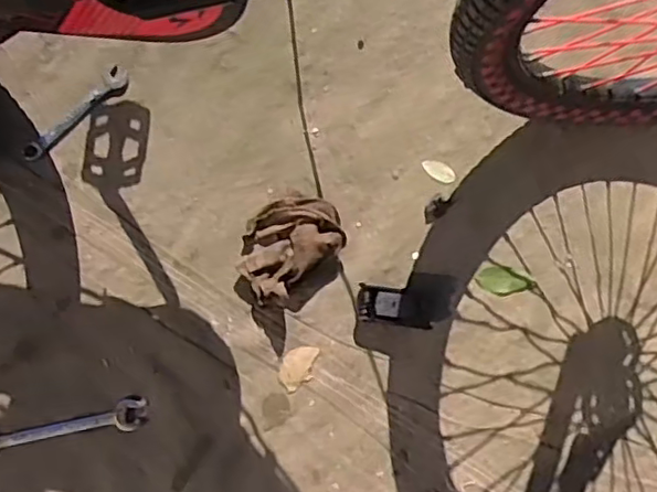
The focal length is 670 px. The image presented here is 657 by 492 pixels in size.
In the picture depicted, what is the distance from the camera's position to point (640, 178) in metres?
0.807

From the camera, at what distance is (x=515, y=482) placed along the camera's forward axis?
780 mm

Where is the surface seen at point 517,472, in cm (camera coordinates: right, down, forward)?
(21.4, 25.8, 78.1)

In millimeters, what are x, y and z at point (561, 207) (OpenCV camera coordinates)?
(268, -44, 795)

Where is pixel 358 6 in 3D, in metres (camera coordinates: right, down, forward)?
(0.034, -0.278, 0.783)

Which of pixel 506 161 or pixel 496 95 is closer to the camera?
pixel 496 95

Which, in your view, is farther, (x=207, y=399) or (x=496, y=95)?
(x=207, y=399)

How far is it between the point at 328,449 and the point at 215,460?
12.7 cm

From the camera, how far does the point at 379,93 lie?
0.780 meters

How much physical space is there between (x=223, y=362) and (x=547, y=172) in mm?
430

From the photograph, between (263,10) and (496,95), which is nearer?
(496,95)

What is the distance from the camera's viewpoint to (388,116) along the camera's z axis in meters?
0.779

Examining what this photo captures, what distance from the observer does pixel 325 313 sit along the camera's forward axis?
0.764 meters

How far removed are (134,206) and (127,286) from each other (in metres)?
0.089

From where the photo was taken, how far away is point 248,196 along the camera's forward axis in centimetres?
75.7

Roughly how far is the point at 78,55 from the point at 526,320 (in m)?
0.588

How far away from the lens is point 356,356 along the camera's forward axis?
2.516 ft

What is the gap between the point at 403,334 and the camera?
77.2 centimetres

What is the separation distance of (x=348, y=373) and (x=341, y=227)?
16.5cm

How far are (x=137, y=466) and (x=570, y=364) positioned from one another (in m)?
0.502

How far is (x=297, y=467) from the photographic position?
0.761 meters
